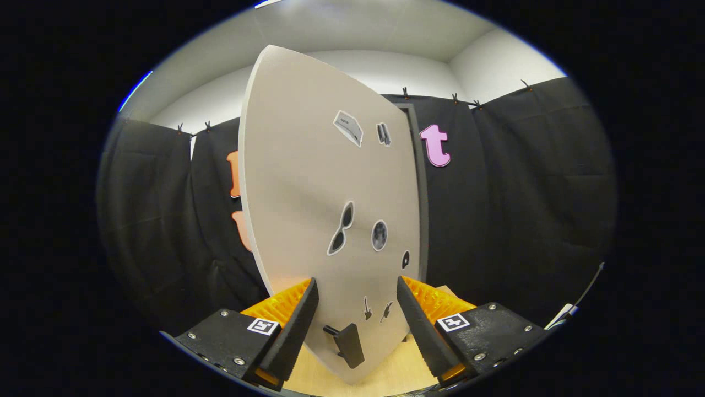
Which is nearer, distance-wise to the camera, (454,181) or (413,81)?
(454,181)

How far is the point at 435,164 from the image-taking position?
32.93 inches

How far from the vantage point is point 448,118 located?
81.9cm

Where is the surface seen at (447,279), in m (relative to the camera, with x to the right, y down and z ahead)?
(0.538, 0.509, 0.901)

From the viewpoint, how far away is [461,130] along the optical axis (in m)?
0.83

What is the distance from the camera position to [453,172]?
84.3cm

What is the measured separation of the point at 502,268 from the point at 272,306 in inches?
46.68

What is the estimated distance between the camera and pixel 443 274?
0.90 metres

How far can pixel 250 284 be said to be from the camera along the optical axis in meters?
0.78

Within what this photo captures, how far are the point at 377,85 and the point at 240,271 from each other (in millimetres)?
1566

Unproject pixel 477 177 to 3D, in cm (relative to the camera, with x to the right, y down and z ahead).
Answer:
(67.8, -18.0, 84.8)

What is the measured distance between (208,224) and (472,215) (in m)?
1.46

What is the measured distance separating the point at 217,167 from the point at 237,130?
24.4cm

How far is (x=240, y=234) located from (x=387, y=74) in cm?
151.5

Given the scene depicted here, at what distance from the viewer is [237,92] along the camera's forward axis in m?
0.81

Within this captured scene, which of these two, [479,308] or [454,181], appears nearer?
[479,308]

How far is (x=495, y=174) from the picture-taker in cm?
79.2

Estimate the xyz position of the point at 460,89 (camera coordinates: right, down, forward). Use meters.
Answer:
(0.858, -1.119, 1.009)

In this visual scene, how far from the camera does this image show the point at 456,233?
873 millimetres

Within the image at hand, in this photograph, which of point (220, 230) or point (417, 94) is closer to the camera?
point (220, 230)

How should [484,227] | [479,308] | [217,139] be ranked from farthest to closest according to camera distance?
[484,227] → [217,139] → [479,308]

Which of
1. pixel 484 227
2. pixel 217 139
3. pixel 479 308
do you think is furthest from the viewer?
pixel 484 227

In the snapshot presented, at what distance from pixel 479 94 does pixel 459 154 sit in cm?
79.6
